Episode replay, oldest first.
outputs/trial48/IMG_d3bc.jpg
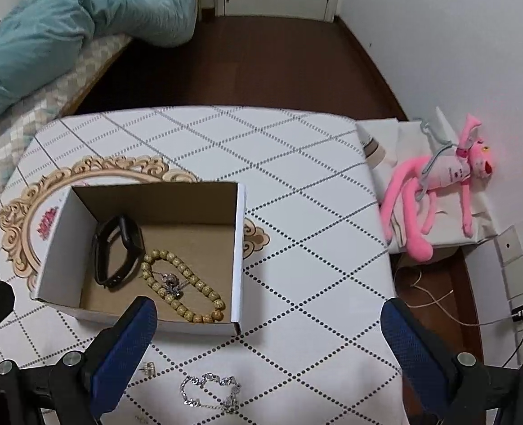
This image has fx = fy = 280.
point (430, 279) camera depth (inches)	28.3
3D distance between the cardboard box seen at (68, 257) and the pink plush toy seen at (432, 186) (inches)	30.9
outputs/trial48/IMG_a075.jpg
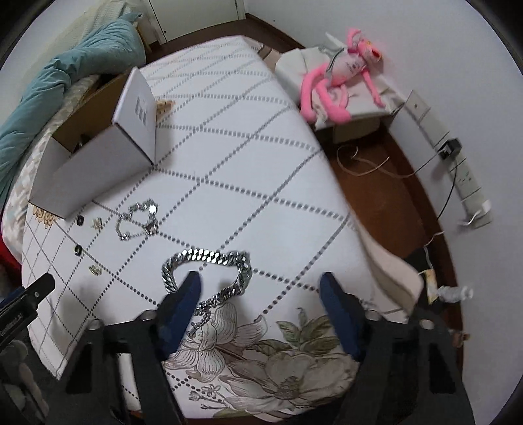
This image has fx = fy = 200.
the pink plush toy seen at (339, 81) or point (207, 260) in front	point (207, 260)
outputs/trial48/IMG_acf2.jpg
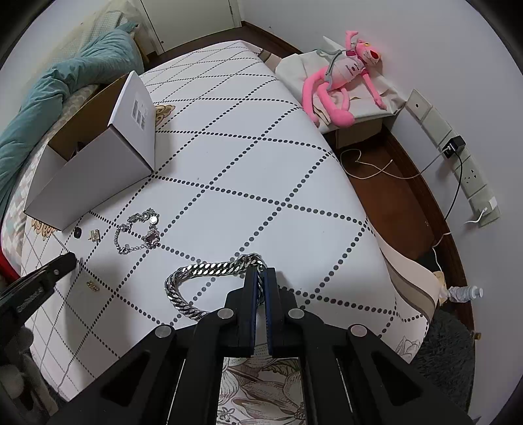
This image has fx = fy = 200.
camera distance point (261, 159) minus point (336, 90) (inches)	-15.1
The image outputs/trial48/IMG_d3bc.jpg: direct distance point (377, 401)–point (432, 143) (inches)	30.0
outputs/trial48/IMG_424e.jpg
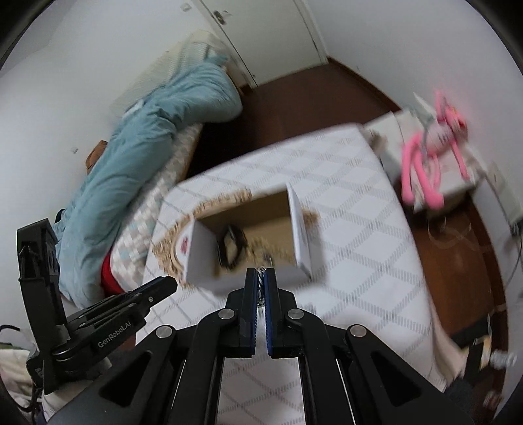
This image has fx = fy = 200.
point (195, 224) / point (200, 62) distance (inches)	79.6
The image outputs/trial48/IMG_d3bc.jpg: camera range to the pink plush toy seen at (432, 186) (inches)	25.3
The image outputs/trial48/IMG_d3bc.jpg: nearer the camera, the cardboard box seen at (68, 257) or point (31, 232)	cardboard box seen at (68, 257)
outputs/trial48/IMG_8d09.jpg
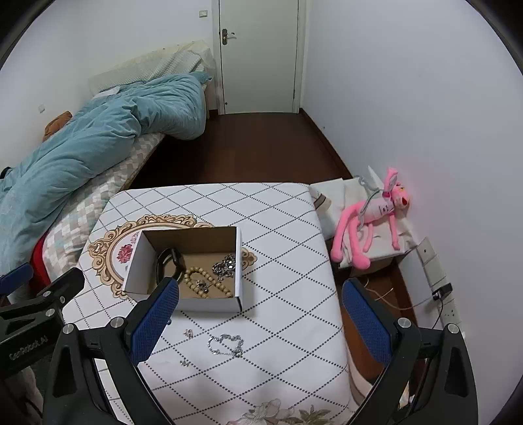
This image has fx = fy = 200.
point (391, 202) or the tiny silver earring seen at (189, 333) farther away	point (391, 202)
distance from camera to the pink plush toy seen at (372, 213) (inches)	28.2
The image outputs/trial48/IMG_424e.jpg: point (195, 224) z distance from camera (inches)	13.6
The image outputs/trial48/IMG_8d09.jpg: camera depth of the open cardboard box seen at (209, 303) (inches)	10.1
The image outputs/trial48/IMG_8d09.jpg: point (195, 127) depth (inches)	46.8
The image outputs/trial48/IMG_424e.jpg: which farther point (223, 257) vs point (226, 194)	point (226, 194)
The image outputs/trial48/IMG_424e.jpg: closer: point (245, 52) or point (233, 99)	point (233, 99)
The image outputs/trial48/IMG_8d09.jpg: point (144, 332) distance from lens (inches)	2.6
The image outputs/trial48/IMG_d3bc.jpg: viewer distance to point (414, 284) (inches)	28.1
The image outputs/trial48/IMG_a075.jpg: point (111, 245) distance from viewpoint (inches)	6.5
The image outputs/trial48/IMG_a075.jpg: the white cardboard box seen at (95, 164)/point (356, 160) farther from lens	point (356, 160)
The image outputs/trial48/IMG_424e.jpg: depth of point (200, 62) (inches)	58.2
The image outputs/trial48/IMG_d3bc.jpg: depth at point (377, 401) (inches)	8.0
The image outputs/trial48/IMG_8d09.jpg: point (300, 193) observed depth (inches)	19.2
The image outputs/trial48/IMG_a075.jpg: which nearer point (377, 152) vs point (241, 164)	point (241, 164)
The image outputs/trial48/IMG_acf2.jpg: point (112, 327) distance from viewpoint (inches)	5.0
